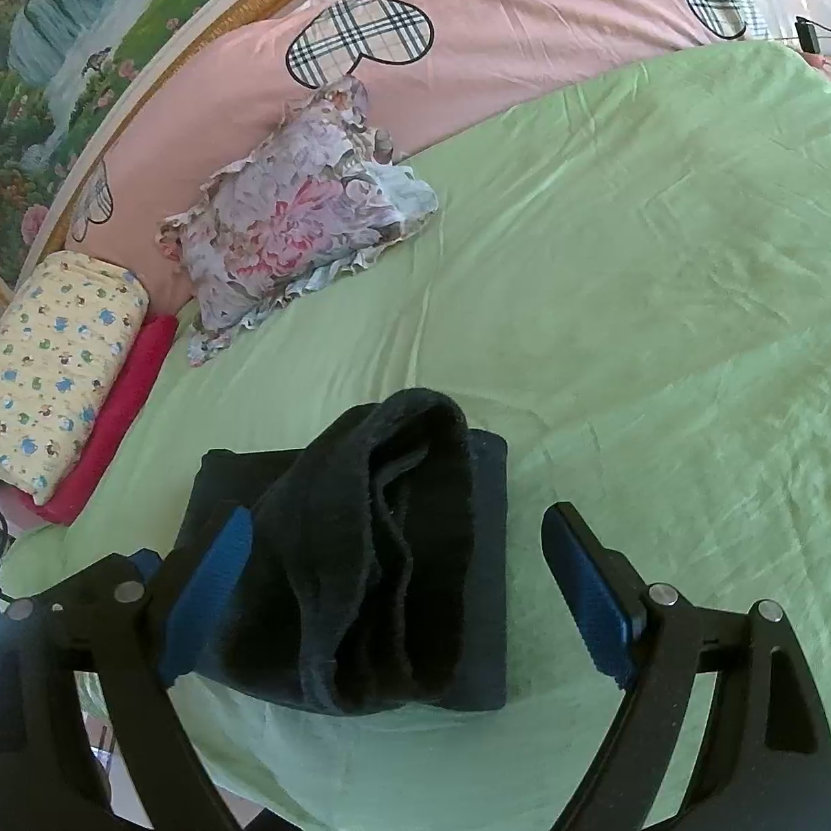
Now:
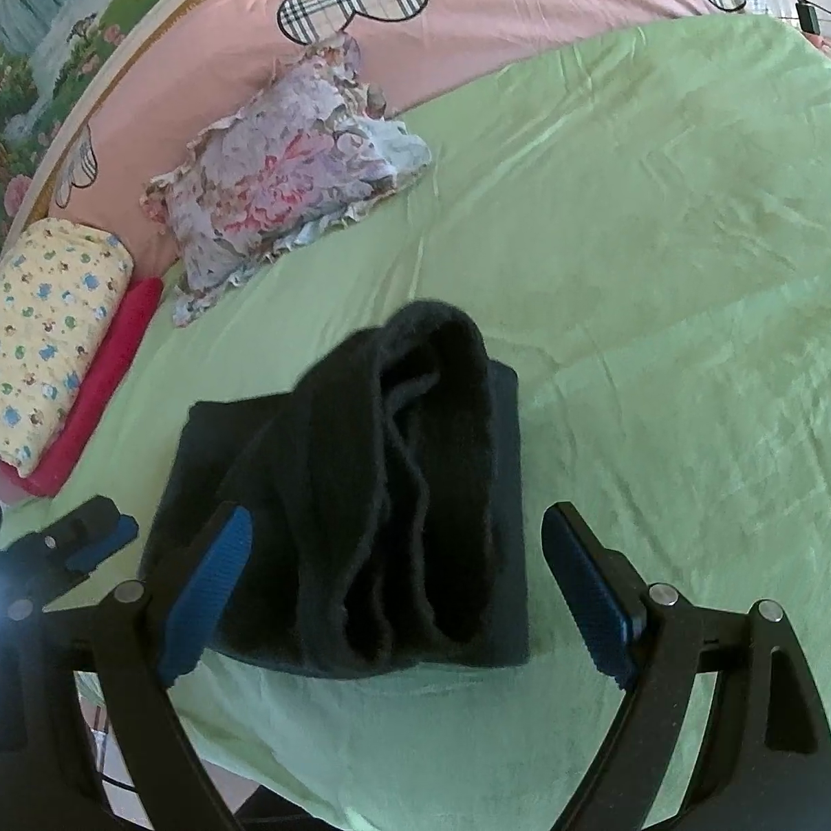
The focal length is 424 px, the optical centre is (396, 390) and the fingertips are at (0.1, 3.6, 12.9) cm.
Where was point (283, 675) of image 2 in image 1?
[285, 709]
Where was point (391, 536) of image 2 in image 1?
[378, 599]
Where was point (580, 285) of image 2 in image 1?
[572, 345]
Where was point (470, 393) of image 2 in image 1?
[453, 471]
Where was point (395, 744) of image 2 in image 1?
[385, 774]
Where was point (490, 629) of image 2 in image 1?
[466, 681]
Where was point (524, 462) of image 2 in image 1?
[510, 524]
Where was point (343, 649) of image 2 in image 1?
[335, 693]
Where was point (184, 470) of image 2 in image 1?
[197, 514]
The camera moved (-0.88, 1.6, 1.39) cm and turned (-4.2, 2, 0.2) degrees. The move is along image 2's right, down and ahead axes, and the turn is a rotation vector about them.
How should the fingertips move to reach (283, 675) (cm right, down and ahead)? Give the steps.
In image 1: (285, 709)
Lens distortion: too large to triangulate
Depth by eye ≈ 18.1 cm
Right of the camera ≈ -6.0 cm
Down from the camera ≈ 15.1 cm
From the fingertips = (right, down, depth) - fingertips = (-6.0, 15.1, 18.1) - (0.1, 3.6, 12.9) = (-6.1, 11.5, 5.2) cm
Between the fingers? no
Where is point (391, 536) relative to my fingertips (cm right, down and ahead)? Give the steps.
In image 1: (378, 599)
Lens distortion: too large to triangulate
Depth by eye ≈ 12.6 cm
Right of the camera ≈ -0.1 cm
Down from the camera ≈ 4.6 cm
From the fingertips = (right, down, depth) - fingertips = (-0.1, 4.6, 12.6) - (0.1, 3.6, 12.9) = (-0.2, 1.0, -0.3) cm
Between the fingers? yes
